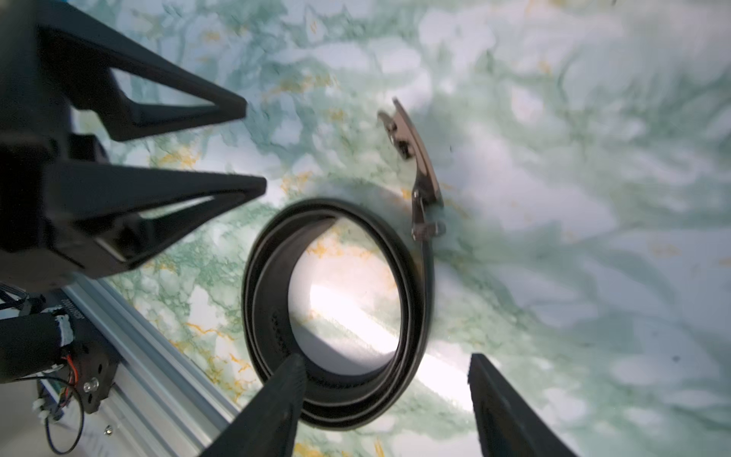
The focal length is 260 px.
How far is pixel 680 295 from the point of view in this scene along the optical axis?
0.139 meters

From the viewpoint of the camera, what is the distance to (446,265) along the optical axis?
0.582 ft

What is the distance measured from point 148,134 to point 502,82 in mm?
236

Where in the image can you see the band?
(395, 380)

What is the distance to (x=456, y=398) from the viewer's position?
0.559 feet

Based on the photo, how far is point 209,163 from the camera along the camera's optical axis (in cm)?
25.3

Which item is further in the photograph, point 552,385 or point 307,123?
point 307,123

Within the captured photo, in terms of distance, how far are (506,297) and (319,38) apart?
0.243m

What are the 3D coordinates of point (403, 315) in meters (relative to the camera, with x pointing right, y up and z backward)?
(0.016, -0.052, -0.157)

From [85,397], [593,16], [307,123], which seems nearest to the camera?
[593,16]

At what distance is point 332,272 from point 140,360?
241 millimetres

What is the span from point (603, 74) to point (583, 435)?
0.660ft

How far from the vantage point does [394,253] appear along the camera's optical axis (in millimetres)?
164

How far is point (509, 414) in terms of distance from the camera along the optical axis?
0.066 metres

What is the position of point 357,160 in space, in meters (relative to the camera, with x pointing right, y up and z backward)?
(-0.016, 0.047, -0.203)

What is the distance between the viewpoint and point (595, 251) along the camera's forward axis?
5.97 inches

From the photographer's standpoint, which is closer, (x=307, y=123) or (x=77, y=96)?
(x=77, y=96)

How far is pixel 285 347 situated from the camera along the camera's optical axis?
202mm
